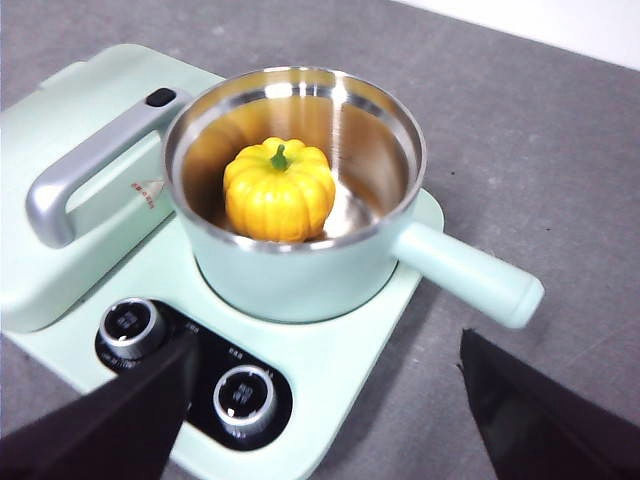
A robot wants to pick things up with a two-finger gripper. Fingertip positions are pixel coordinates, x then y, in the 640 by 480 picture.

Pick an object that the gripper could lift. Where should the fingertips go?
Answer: [[111, 288], [162, 385]]

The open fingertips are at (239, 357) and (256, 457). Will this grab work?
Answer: No

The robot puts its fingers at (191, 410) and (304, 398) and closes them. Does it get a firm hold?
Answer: Yes

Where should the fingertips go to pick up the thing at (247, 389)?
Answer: [[178, 420], [314, 387]]

